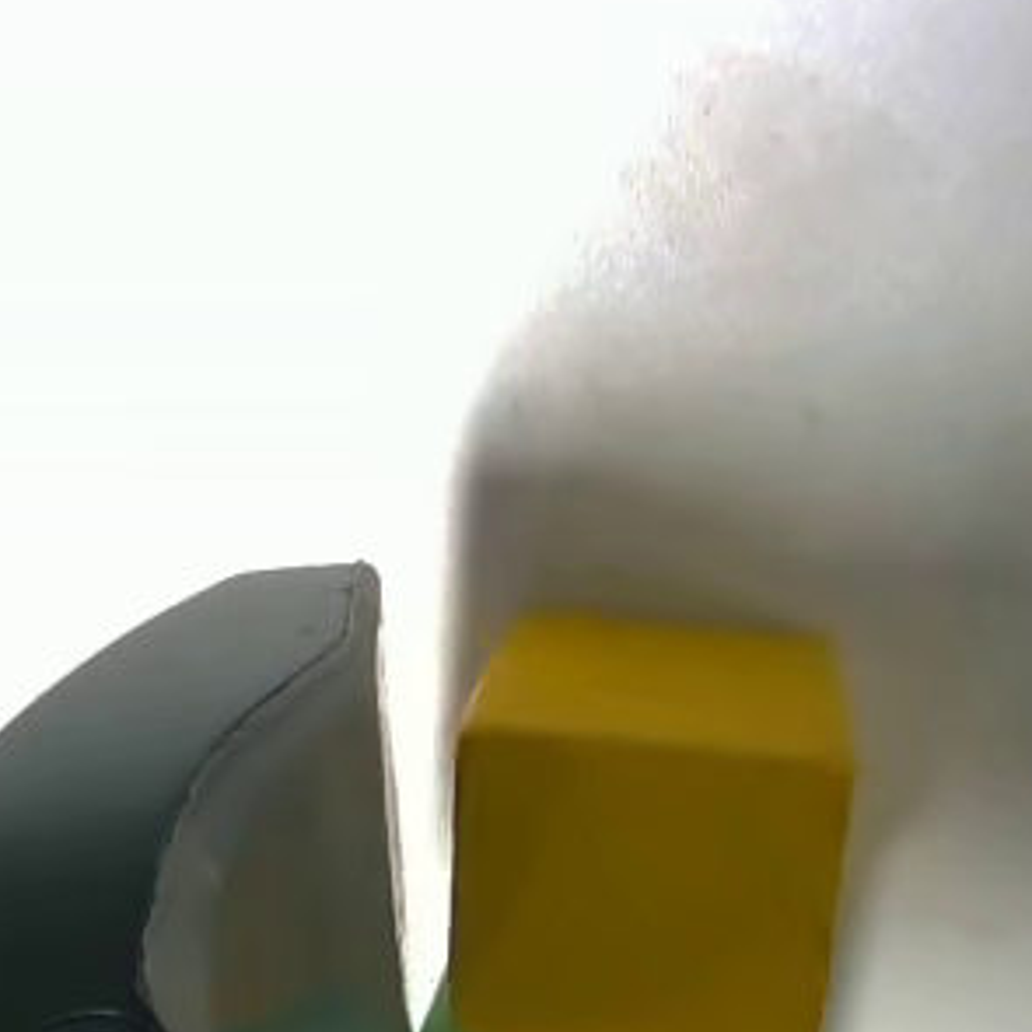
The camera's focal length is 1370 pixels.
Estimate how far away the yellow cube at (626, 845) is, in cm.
13.0
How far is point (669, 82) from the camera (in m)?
0.151
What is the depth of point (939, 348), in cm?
15.4
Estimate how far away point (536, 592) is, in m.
0.176
